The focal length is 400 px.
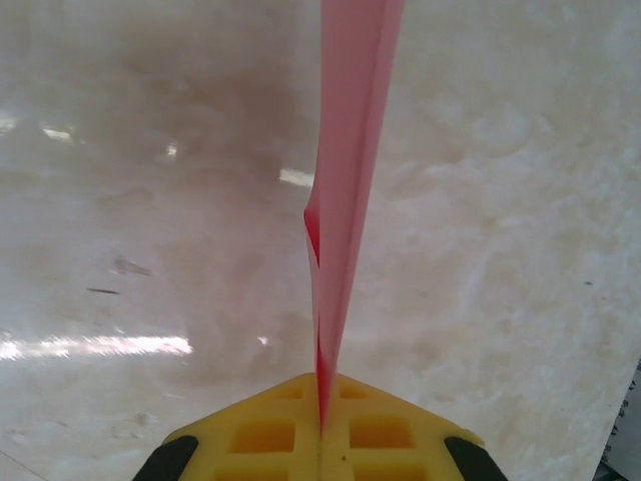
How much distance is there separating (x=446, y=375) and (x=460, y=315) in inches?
1.68

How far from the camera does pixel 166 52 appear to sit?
0.14m

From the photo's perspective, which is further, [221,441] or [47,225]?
[47,225]

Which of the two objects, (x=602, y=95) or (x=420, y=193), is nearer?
(x=420, y=193)

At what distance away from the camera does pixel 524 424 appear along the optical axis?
1.035ft

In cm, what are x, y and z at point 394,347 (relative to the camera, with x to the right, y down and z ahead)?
(4.2, 5.9, 22.6)

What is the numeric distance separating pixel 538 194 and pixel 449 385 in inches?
5.31

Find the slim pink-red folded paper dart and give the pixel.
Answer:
(346, 150)

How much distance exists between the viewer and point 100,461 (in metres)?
0.17

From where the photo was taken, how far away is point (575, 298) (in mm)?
297

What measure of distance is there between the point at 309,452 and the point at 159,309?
12.1cm

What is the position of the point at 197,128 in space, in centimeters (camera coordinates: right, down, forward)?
(-4.7, -4.4, 14.8)

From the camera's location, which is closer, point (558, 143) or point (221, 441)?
point (221, 441)

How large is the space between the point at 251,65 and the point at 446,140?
105 mm

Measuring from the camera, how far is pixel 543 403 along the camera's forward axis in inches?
12.59

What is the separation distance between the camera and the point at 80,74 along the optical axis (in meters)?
0.13

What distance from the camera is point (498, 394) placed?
0.29m

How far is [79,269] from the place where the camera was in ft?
0.47
